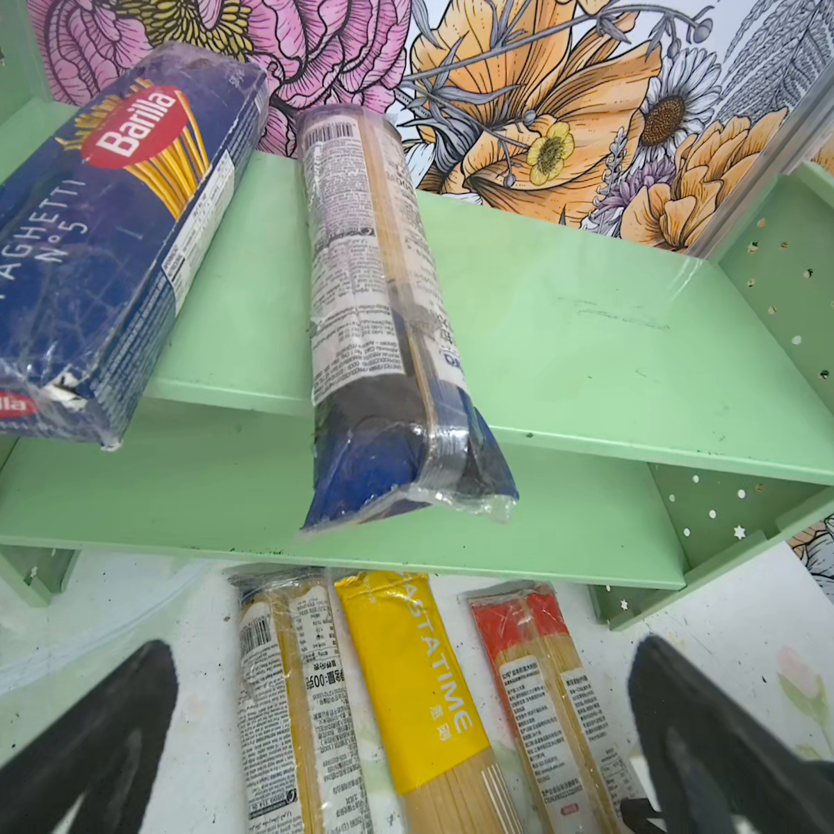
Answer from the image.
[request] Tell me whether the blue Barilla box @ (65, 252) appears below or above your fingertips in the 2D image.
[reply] Above.
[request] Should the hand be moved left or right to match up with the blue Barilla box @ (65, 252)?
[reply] Left.
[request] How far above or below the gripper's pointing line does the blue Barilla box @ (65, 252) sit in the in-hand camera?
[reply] Up 6.0cm.
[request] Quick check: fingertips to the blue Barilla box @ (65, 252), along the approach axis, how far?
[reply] Approx. 9.5cm.
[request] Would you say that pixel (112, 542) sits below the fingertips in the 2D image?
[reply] No.
